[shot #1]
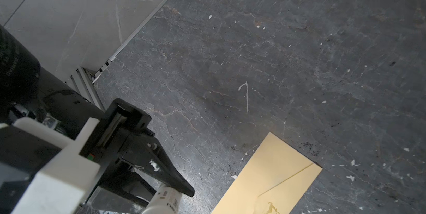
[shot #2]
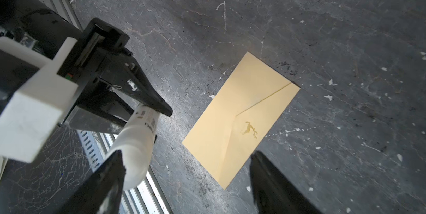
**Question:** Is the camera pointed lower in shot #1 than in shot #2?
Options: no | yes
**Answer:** no

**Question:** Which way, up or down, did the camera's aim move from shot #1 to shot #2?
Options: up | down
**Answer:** down

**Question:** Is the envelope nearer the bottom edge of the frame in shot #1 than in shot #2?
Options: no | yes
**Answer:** yes

